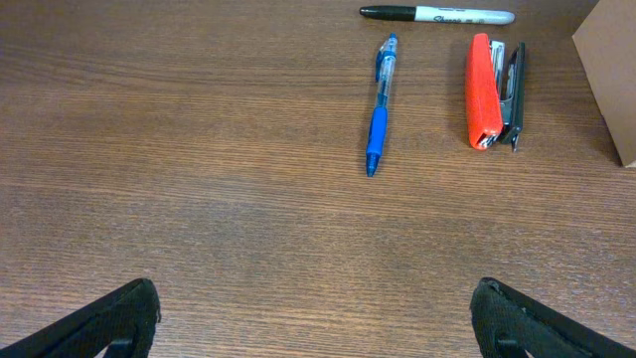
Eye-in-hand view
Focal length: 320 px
Q: Which direction, left or right, would you tug the orange stapler to get it farther from the middle of the image?
A: right
Q: The orange stapler gets reached by a sideways scan starting at the image centre if the scan goes which way, left or right?
A: right
